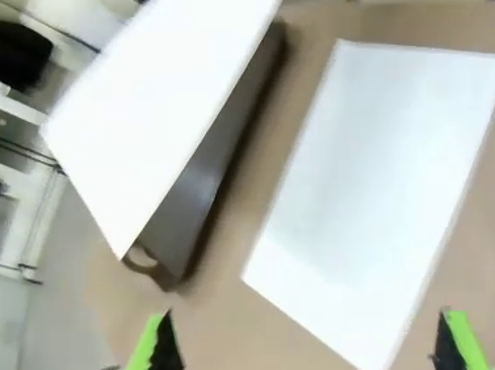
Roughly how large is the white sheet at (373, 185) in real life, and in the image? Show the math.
Physical size ≈ 29.8 cm
Edges: (313, 334), (429, 49)
Size in the image = √((429 - 313)² + (334 - 49)²) = 308 px
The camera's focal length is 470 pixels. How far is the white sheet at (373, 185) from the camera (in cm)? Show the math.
Distance from the camera = focal length × physical size / size in the image = 470 × 29.8 / 308 = 45.5 cm
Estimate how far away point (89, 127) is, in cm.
37.0
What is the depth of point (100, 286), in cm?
79.1
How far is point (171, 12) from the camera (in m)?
0.389
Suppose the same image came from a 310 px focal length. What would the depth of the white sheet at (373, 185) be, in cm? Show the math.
Distance from the camera = focal length × physical size / size in the image = 310 × 29.8 / 308 = 30.0 cm
